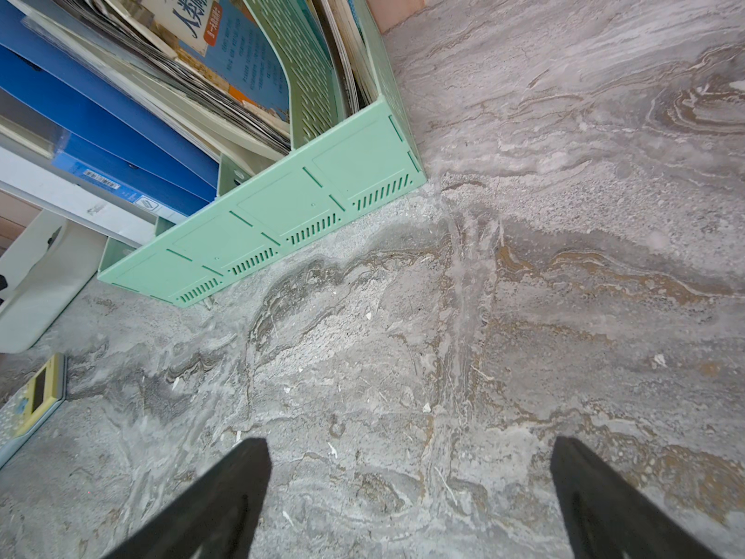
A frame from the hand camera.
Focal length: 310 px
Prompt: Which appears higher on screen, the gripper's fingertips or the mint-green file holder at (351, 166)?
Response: The mint-green file holder at (351, 166) is higher in the image.

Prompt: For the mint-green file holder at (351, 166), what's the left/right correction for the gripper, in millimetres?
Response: About 54 millimeters to the left.

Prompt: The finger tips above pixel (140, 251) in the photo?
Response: No.

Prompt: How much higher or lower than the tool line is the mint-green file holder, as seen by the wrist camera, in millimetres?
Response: 47 millimeters up in the tool frame.

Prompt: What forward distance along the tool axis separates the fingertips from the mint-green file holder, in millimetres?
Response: 213 millimeters.

